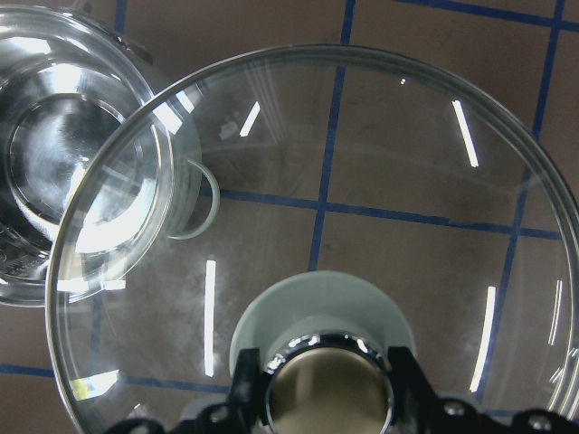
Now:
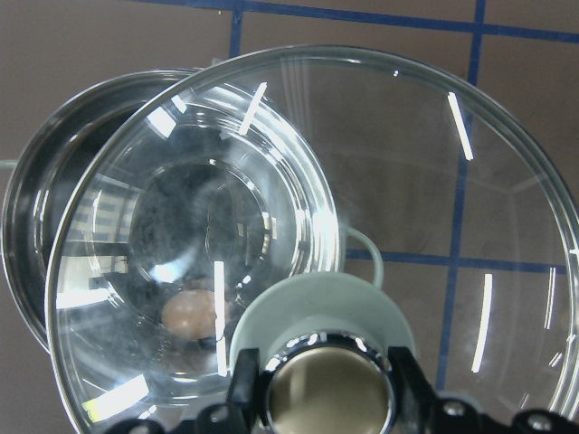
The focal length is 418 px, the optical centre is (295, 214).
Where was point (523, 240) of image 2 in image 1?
[385, 190]
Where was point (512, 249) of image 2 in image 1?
[375, 197]
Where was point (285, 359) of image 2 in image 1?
moved
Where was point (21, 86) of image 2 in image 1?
out of view
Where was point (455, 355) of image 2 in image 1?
hidden
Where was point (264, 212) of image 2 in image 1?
hidden
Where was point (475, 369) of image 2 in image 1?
hidden
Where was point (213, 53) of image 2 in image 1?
out of view
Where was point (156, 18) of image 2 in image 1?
out of view
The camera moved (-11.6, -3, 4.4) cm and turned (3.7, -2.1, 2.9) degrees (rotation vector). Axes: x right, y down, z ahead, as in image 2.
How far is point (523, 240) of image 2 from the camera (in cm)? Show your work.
Match in image 1: (385, 190)
Lens distortion: small
With the camera's turn undone = (385, 190) rotated by (-3.7, 2.1, -2.9) degrees = (400, 212)
Parallax in x = 400 - 523 = -123 px
Pixels from centre = 400 - 295 = 105 px
Depth = (focal length * move right - pixels from centre * move ahead) / parallax = (418 * (-11.6) - 105 * 4.4) / (-123) = (-4848.8 - 462) / (-123) = -5310.8 / (-123) = 43.2 cm
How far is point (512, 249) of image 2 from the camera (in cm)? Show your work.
Match in image 1: (375, 197)
Lens distortion: small
With the camera's turn undone = (375, 197) rotated by (-3.7, 2.1, -2.9) degrees = (391, 220)
Parallax in x = 391 - 512 = -121 px
Pixels from centre = 391 - 295 = 96 px
Depth = (focal length * move right - pixels from centre * move ahead) / parallax = (418 * (-11.6) - 96 * 4.4) / (-121) = (-4848.8 - 422.4) / (-121) = -5271.2 / (-121) = 43.6 cm
